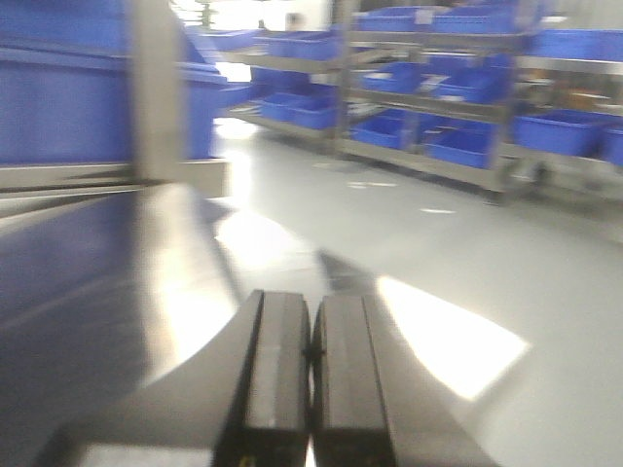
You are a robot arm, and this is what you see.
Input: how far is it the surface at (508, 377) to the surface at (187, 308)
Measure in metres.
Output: Just about 0.273 m.
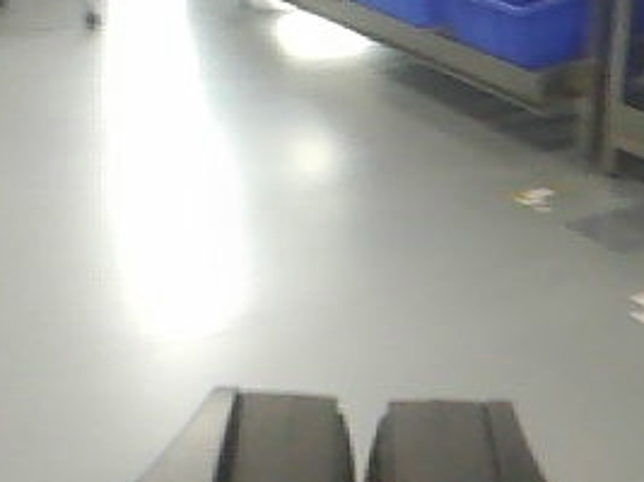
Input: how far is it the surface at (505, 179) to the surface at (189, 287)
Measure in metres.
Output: Just about 0.866 m.
